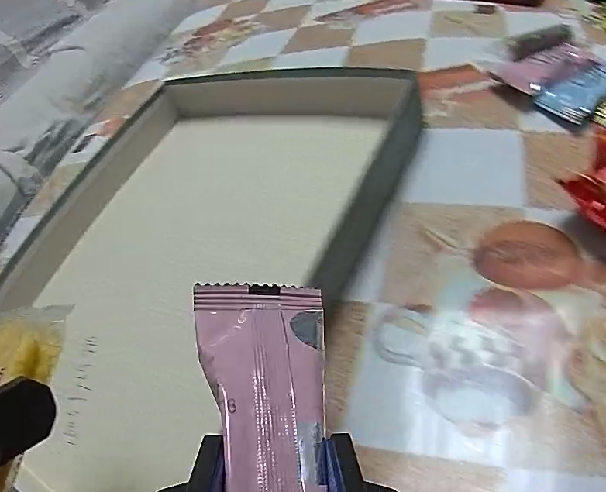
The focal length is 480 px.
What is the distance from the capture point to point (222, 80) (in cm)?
33.2

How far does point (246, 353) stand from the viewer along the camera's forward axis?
122 millimetres

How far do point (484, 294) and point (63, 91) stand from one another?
111.4cm

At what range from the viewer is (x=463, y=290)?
0.197m

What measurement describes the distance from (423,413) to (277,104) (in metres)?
0.231

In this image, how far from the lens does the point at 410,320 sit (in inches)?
7.72

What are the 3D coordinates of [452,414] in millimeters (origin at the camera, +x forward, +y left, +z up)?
(164, -56, -61)

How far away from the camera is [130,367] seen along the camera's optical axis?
0.219 m

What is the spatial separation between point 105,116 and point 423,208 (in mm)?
351

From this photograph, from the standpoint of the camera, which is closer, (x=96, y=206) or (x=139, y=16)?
(x=96, y=206)

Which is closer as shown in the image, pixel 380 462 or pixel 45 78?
pixel 380 462

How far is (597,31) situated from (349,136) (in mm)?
240

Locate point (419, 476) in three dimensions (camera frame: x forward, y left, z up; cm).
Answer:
(15.2, -4.3, -8.1)

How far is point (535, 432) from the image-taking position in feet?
0.488

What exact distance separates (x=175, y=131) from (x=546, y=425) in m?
0.326

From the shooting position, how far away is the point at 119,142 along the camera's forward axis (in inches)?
12.98

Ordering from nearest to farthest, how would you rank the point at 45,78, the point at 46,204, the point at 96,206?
the point at 96,206, the point at 46,204, the point at 45,78

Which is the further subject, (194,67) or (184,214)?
(194,67)

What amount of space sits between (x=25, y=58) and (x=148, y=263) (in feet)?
5.037

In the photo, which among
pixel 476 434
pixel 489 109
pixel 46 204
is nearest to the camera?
pixel 476 434

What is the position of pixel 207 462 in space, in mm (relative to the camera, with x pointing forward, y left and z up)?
(96, 21, -47)

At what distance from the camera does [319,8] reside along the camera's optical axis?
0.460 metres

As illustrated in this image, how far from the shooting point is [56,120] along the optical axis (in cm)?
97.5
